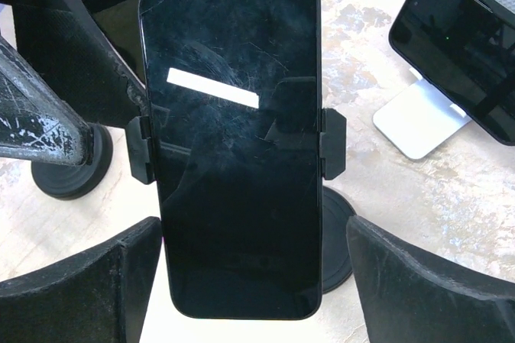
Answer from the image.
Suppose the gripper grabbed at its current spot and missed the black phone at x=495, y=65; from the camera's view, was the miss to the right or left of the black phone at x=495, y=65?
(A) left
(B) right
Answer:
A
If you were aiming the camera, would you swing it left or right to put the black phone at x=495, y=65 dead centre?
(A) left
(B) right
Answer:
B
